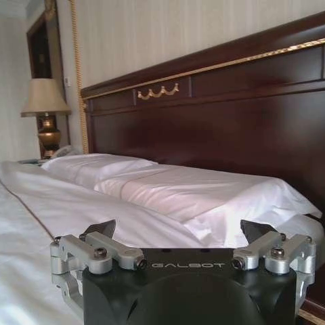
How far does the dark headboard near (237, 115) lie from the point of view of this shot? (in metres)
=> 1.096
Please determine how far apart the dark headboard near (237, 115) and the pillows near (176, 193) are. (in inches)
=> 19.1
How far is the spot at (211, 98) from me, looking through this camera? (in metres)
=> 1.184
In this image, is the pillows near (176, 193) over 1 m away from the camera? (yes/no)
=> no
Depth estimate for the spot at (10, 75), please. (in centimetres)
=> 338.1
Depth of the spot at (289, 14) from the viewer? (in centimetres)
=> 91.5
